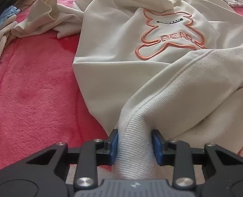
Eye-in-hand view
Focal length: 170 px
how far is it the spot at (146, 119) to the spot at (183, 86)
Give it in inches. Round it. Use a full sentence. The Euclidean distance from the spot at (146, 119) to the spot at (183, 86) measures 2 in.
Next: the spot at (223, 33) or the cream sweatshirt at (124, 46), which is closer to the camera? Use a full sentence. Of the spot at (223, 33) and the cream sweatshirt at (124, 46), the shallower in depth is the cream sweatshirt at (124, 46).
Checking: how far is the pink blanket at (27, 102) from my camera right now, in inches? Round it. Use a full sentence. Relative to the camera, the pink blanket at (27, 102) sits at a depth of 8 in.
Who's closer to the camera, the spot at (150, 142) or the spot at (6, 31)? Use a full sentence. Of the spot at (150, 142) and the spot at (6, 31), the shallower in depth is the spot at (150, 142).
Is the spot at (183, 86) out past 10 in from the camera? no
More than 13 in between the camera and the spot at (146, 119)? no
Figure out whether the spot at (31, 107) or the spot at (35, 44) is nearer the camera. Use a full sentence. Looking at the spot at (35, 44) and the spot at (31, 107), what sits nearer the lens is the spot at (31, 107).
